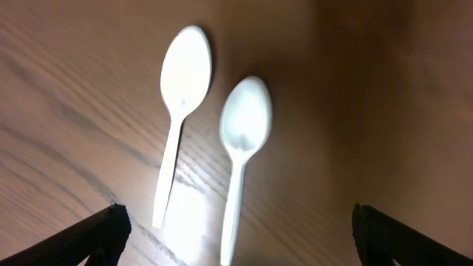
Measured at the fingertips, my distance to the loose spoons at (183, 81) is 4.9 inches.
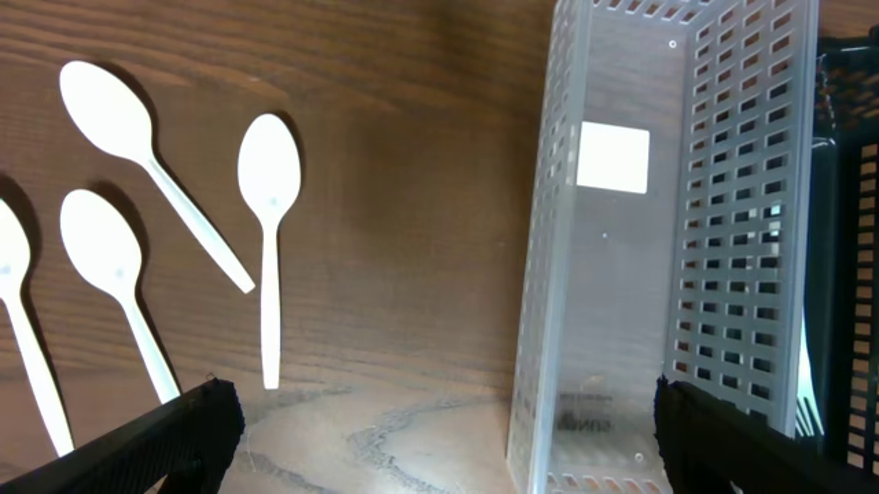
Measured at the fingertips, my distance to the white container at (659, 247) is 10.5 inches.
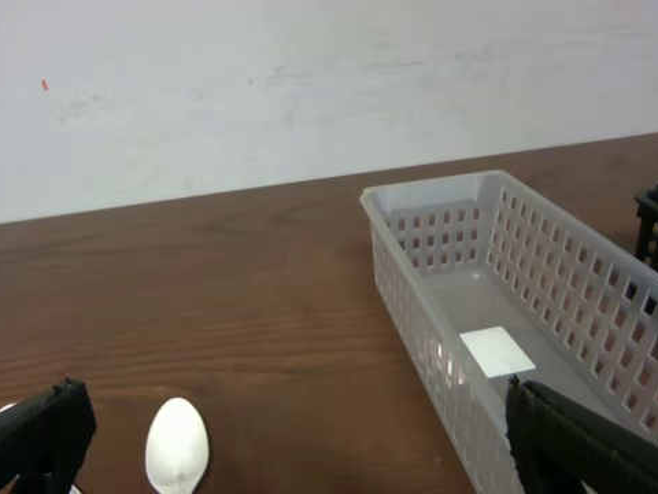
Measured at the fingertips, my distance to the white basket at (538, 330) is 12.2 inches.
